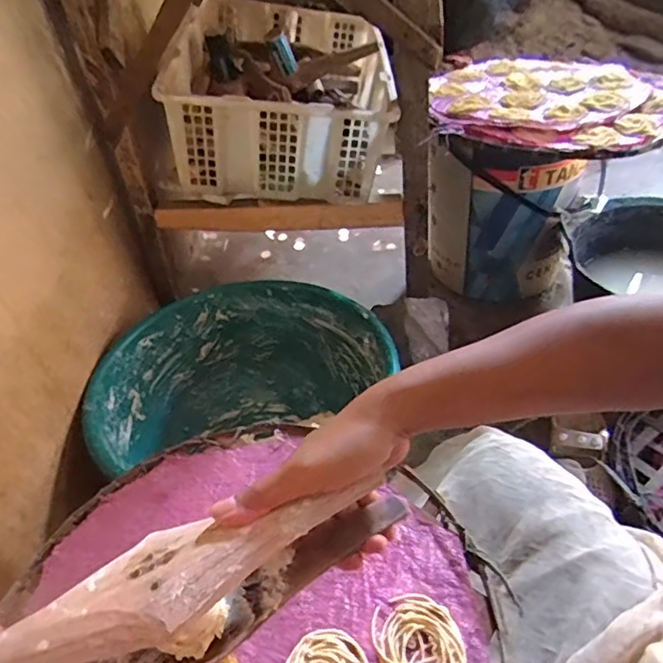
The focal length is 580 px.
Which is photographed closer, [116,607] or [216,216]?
[116,607]

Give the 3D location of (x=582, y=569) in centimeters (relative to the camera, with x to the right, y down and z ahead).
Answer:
(23.9, 22.7, 53.3)

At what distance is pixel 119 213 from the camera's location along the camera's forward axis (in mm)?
973

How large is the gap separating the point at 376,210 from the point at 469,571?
66.6cm

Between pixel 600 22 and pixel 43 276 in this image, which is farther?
pixel 600 22

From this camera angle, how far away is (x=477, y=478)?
2.164 ft

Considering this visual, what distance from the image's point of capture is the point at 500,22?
2263mm

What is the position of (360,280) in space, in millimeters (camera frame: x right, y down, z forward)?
(67, -116, 1323)

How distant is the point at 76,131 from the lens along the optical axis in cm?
87.9

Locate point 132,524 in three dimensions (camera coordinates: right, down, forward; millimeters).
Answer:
(-188, 183, 546)

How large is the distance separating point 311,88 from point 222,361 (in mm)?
567

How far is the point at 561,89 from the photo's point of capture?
98.4 centimetres

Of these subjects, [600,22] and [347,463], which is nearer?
[347,463]

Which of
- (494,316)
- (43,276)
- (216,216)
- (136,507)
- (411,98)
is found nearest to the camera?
(136,507)

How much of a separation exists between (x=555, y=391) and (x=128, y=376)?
28.49 inches

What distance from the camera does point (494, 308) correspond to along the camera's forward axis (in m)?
1.17

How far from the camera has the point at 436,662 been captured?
426 mm

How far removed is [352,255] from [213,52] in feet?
1.77

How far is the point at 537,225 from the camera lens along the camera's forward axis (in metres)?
1.05

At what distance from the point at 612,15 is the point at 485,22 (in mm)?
539

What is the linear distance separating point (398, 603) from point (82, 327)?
1.999ft

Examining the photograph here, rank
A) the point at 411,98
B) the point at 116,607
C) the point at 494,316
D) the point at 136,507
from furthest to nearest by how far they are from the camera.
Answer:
the point at 494,316 → the point at 411,98 → the point at 136,507 → the point at 116,607

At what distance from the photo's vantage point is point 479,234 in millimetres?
1086
